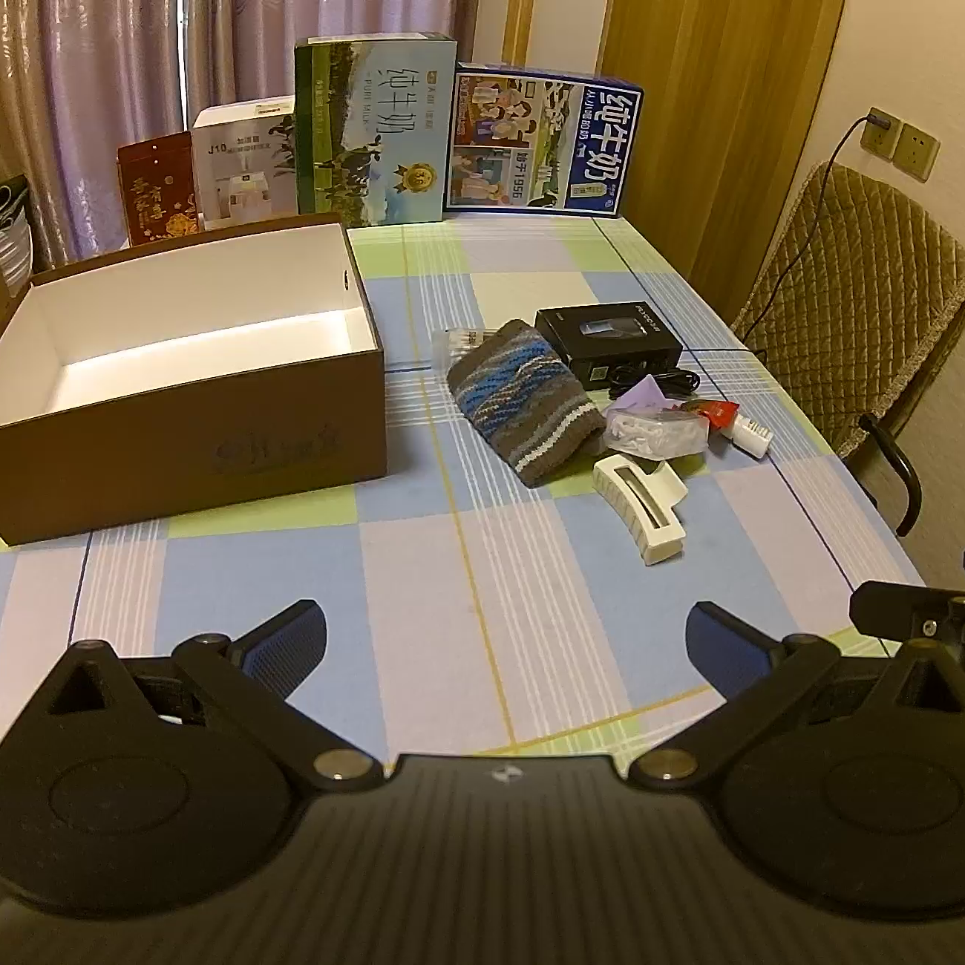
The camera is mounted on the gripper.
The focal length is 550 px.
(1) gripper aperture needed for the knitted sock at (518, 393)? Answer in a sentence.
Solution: That'd be about 8.6 cm.
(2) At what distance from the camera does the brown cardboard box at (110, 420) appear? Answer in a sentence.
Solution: The brown cardboard box at (110, 420) sits about 28.0 cm away.
